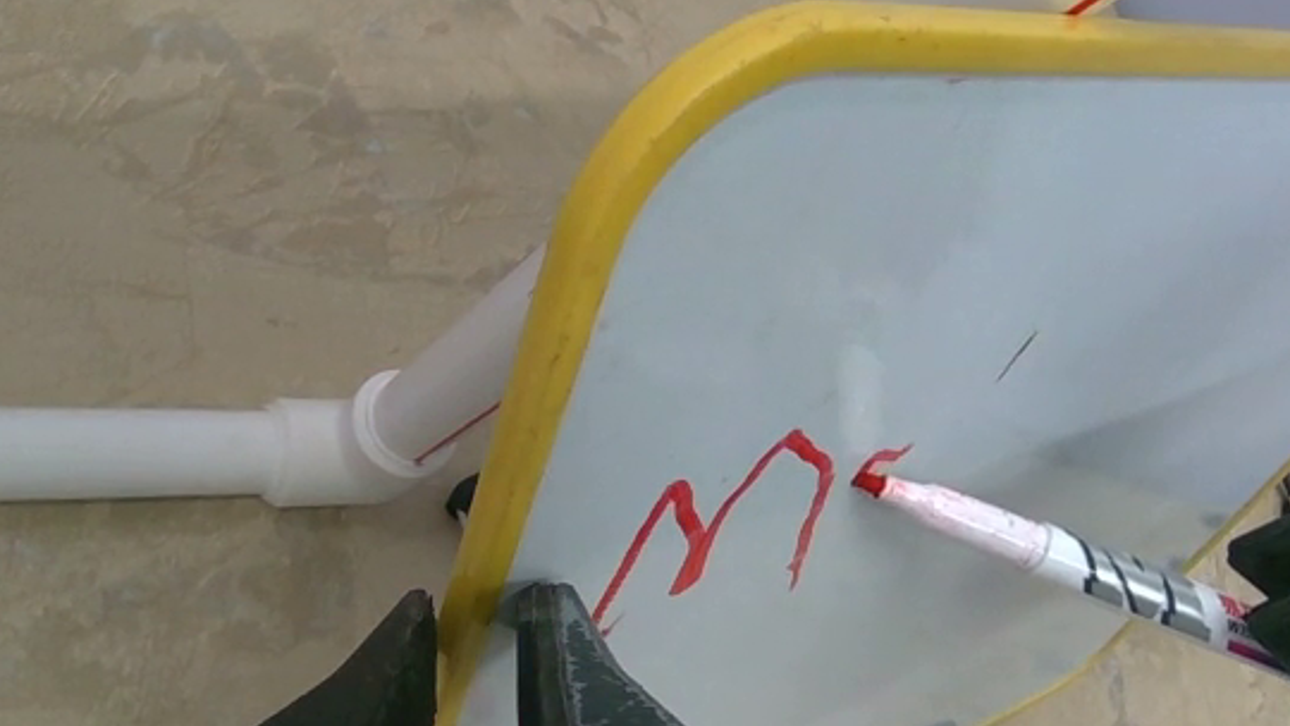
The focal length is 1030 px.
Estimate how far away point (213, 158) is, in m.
0.352
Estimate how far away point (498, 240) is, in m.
0.404
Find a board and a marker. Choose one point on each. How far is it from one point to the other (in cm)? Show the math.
Board: at (951, 235), depth ≈ 13.9 cm
Marker: at (1112, 579), depth ≈ 17.9 cm
Difference in the image plane ≈ 6.8 cm
Depth difference = 17.9 - 13.9 = 4.0 cm
Straight-line distance = √(difference in the image plane² + depth difference²) = √(6.8² + 4.0²) = 7.9 cm
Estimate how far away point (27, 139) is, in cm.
32.2
